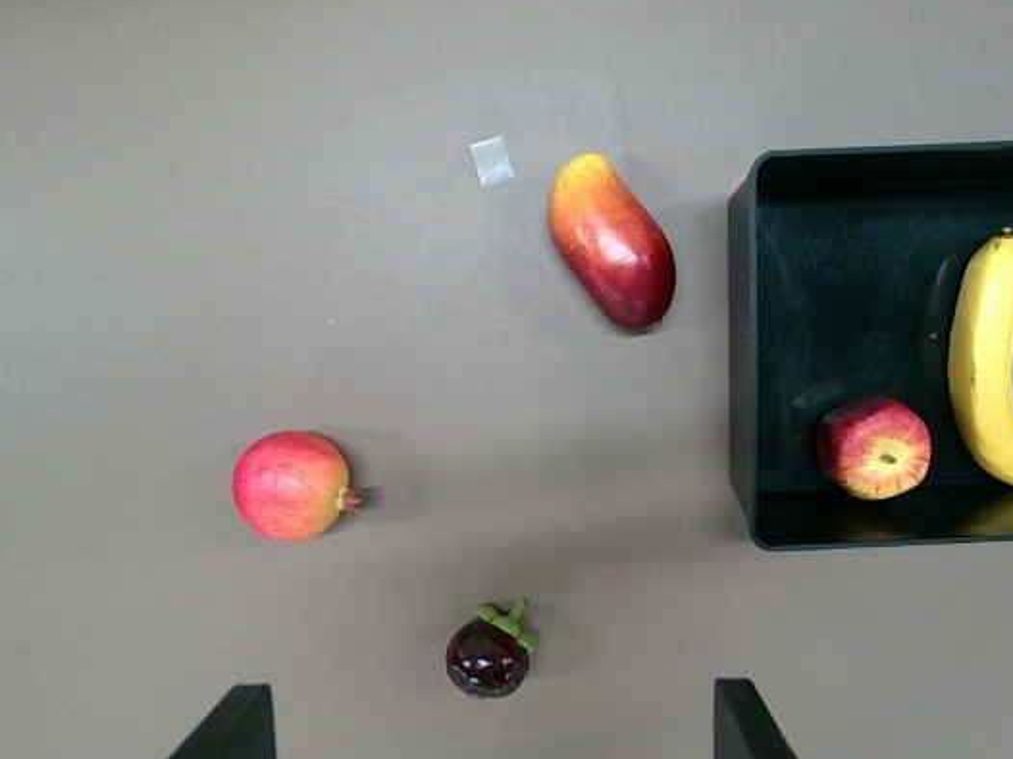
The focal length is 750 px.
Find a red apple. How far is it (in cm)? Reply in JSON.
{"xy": [875, 447], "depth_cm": 49.0}
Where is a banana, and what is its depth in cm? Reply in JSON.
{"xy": [994, 432], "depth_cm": 51.5}
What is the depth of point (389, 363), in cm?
54.7
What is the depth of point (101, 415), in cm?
55.7
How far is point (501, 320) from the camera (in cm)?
54.1
